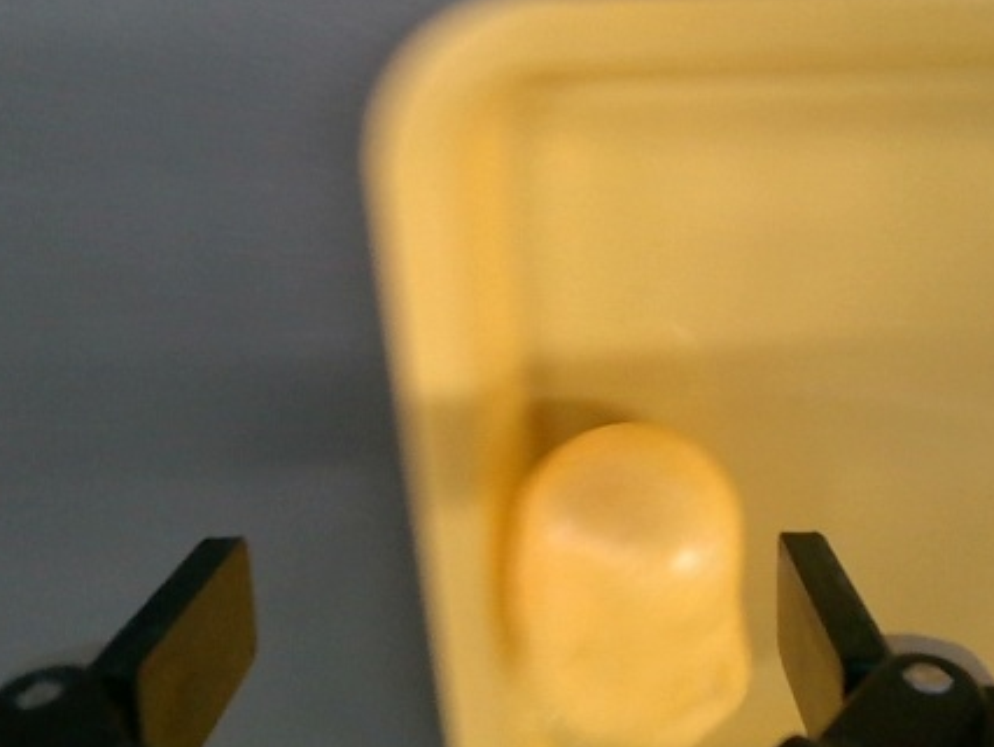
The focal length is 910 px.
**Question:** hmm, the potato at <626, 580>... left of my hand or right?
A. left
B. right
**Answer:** B

